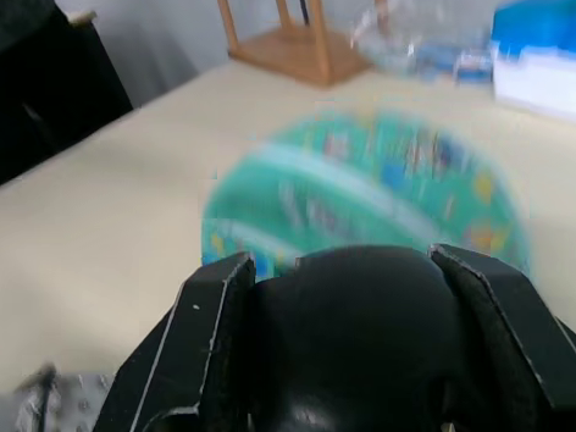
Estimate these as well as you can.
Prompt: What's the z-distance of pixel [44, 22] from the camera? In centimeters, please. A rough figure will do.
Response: 91 cm

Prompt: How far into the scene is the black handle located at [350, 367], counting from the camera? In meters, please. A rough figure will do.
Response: 0.06 m

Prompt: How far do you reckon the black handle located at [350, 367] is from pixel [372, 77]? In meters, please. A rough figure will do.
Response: 0.64 m

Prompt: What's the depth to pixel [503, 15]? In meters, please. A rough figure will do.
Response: 0.49 m

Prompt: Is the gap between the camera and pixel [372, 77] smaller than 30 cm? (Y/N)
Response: N

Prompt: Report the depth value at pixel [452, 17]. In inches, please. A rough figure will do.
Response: 24 in

